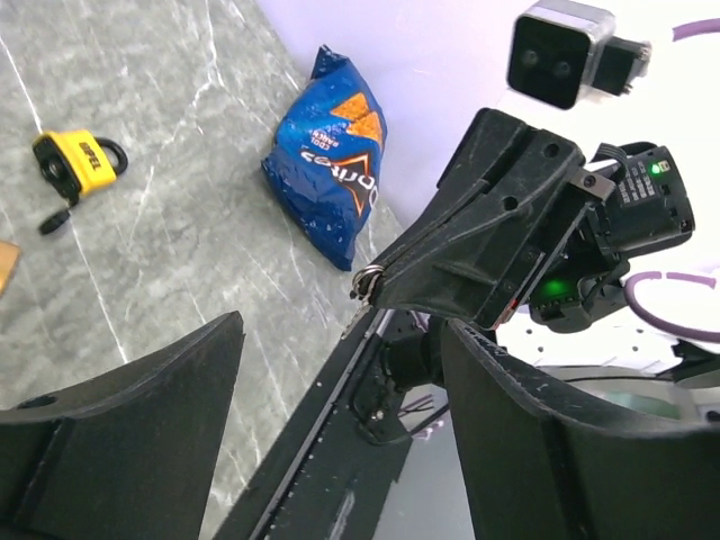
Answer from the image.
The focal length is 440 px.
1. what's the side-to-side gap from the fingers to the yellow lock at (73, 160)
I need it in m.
Left 0.21 meters
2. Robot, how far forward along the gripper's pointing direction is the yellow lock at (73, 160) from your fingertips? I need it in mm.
184 millimeters
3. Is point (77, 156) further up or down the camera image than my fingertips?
Up
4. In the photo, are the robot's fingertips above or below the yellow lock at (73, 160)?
Below
